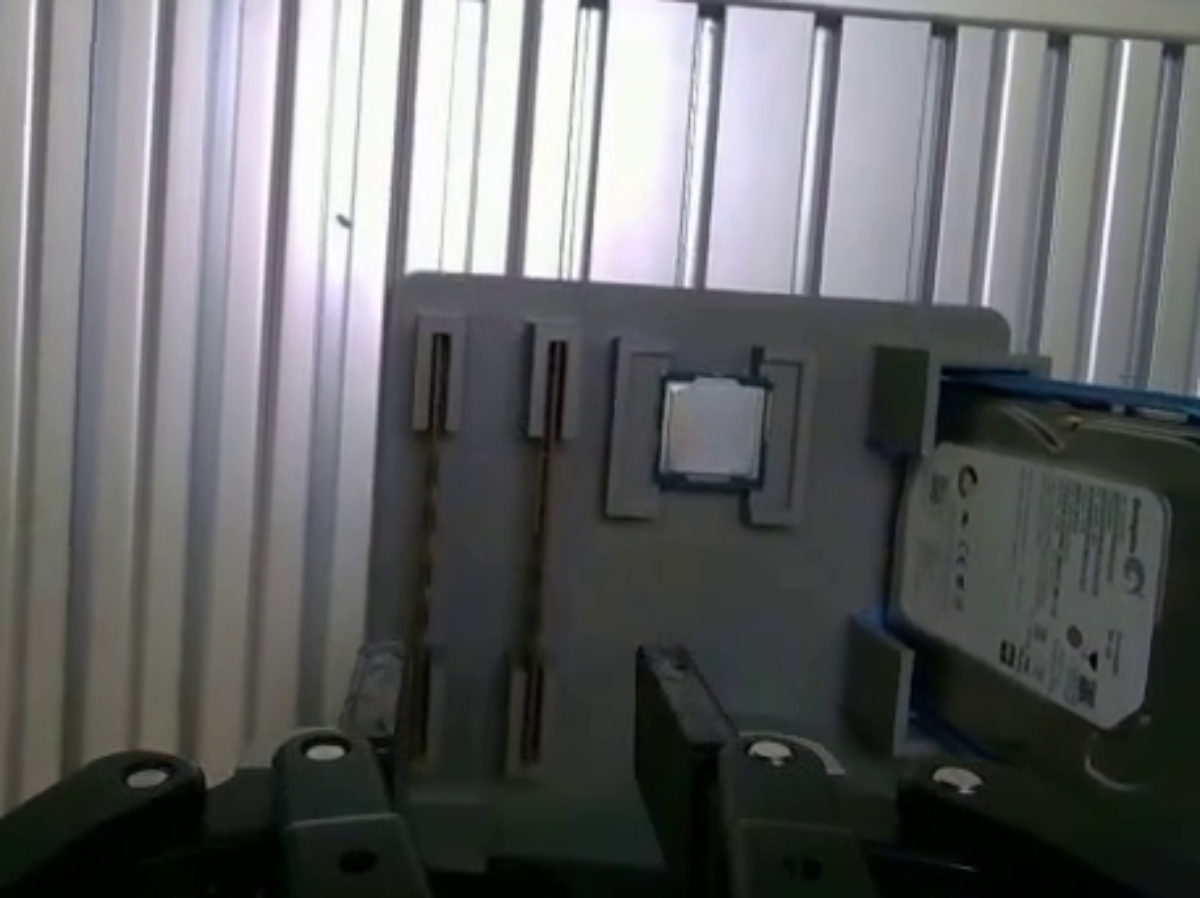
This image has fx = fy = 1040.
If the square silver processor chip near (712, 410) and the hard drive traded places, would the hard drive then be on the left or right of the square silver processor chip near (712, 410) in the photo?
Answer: left
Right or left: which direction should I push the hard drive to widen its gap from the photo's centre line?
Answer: right
